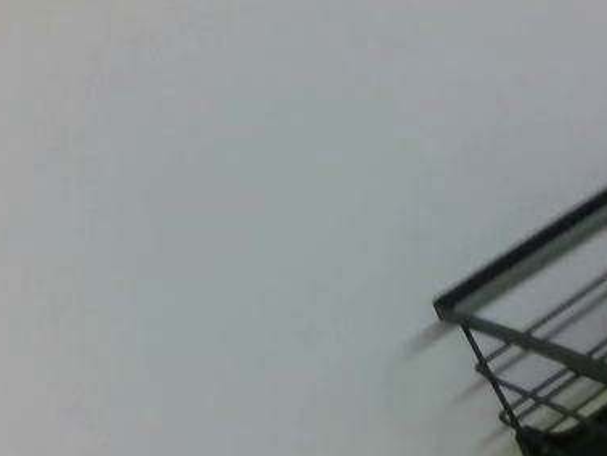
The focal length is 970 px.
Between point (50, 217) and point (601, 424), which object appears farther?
point (601, 424)

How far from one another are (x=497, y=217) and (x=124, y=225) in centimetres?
24.3

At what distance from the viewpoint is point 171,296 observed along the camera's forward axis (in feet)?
1.745

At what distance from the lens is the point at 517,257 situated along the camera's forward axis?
0.628 meters

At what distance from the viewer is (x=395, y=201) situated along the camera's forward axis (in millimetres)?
585

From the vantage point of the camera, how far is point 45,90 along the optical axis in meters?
0.479

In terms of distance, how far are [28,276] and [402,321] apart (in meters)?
0.235

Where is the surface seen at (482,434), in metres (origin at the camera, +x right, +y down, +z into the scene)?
(0.121, 0.140, 0.658)

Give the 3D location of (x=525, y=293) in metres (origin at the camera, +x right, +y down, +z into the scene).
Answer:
(0.147, 0.043, 0.647)

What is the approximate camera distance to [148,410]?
0.542 metres

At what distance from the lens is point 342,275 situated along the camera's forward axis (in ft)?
1.901

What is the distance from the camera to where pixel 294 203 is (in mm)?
554

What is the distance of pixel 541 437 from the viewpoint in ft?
2.035

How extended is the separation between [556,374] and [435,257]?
0.458ft

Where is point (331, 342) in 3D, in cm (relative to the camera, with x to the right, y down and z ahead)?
(1.7, 7.0, 58.7)

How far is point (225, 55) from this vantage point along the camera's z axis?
517mm

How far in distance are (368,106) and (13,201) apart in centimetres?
20.7

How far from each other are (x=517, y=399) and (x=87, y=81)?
14.22 inches

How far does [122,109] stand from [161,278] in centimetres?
9.4
